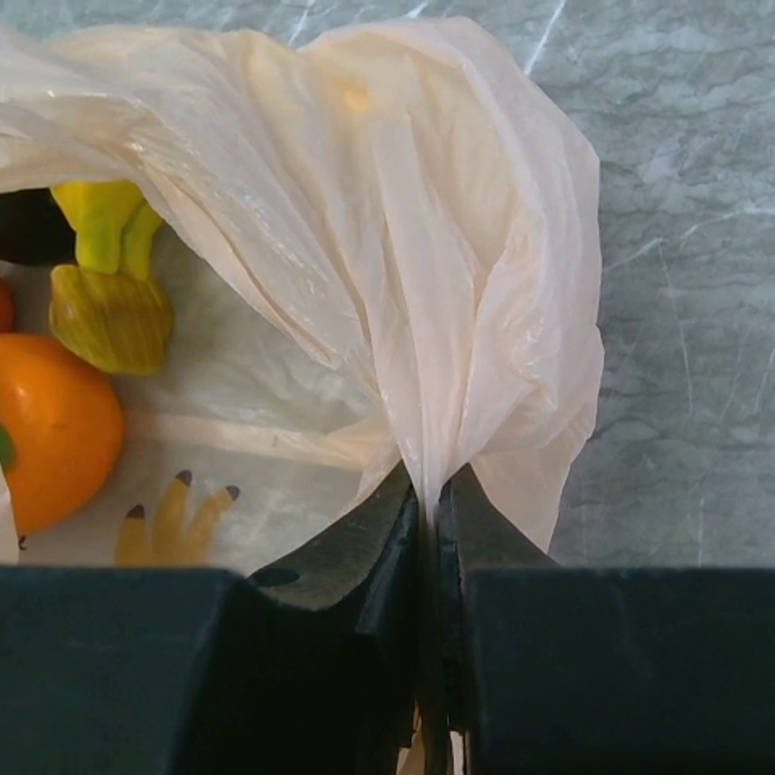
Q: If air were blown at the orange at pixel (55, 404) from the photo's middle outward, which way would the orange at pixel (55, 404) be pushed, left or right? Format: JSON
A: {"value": "left"}
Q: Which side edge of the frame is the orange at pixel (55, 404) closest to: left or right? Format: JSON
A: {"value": "left"}
